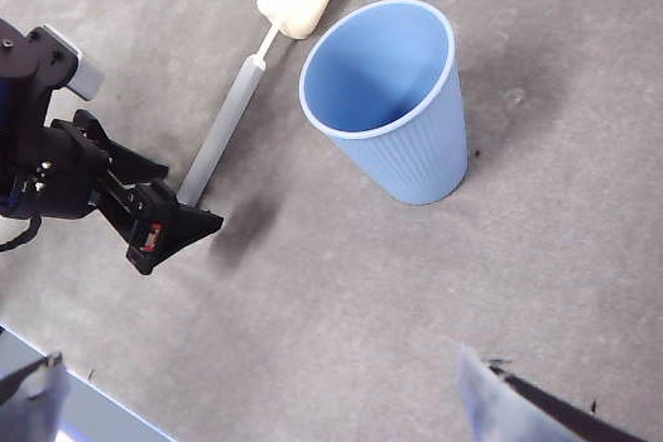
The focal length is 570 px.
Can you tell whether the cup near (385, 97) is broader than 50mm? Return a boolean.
True
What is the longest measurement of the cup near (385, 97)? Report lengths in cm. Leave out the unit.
11.3
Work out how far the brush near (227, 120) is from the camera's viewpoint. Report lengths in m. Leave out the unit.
0.471
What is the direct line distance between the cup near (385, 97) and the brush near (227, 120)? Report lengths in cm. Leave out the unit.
15.3
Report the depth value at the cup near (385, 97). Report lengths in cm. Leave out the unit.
36.4
